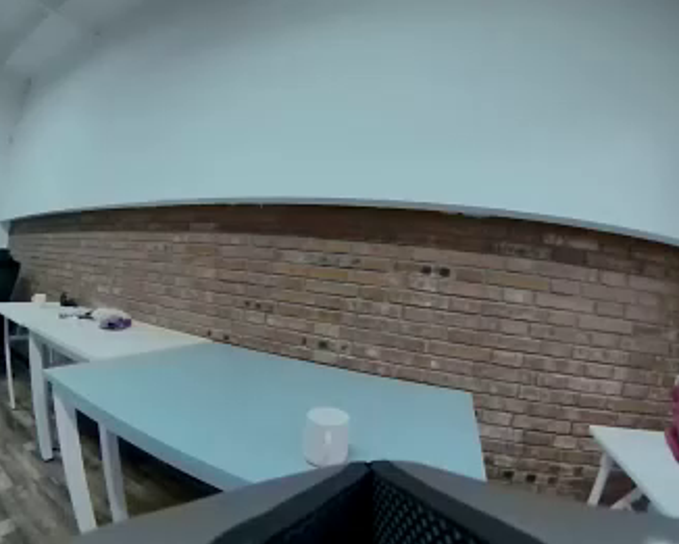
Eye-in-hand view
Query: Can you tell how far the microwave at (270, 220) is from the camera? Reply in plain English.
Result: This image doesn't seem to have a microwave in it.
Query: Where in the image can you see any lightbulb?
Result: No lightbulb in view, so I can't say.
